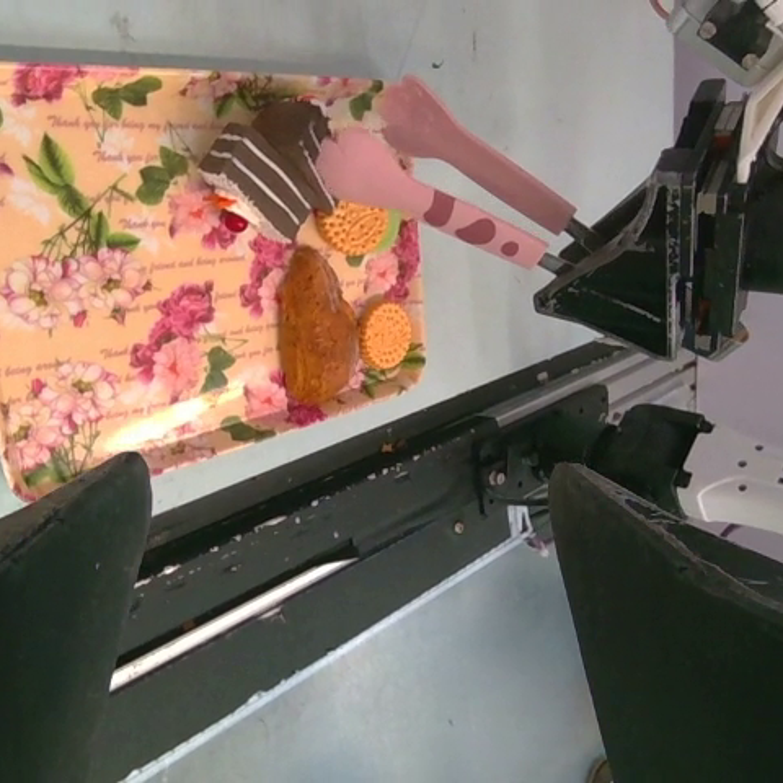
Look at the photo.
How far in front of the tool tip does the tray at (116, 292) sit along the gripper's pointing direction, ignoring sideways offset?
The fingertips would draw level with the tray after a forward move of 20.0cm.

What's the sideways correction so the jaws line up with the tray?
The lateral shift required before the jaws line up with the tray is 12.4cm left.

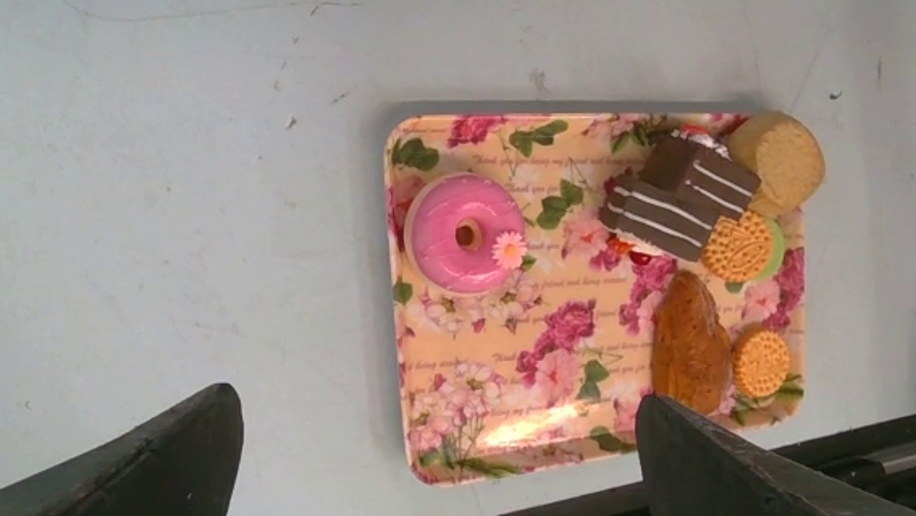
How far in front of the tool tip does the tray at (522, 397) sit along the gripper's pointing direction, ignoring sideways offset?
The fingertips would draw level with the tray after a forward move of 15.9cm.

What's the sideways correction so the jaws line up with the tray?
The lateral shift required before the jaws line up with the tray is 5.2cm right.

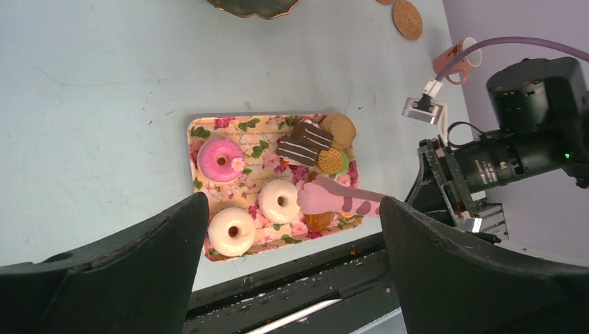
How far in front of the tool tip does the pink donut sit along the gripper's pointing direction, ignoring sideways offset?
The fingertips would draw level with the pink donut after a forward move of 21.3cm.

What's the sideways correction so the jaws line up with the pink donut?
The lateral shift required before the jaws line up with the pink donut is 11.1cm left.

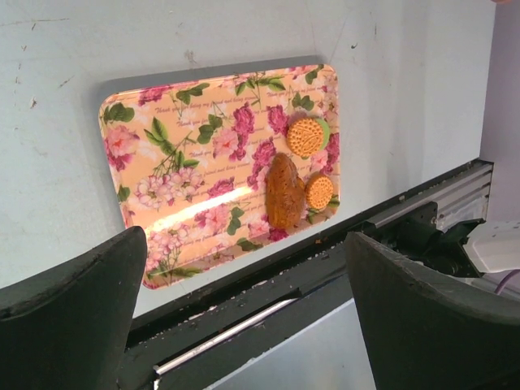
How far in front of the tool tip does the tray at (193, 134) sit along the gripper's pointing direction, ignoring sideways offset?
The fingertips would draw level with the tray after a forward move of 20.9cm.

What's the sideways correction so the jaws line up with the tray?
The lateral shift required before the jaws line up with the tray is 5.5cm left.

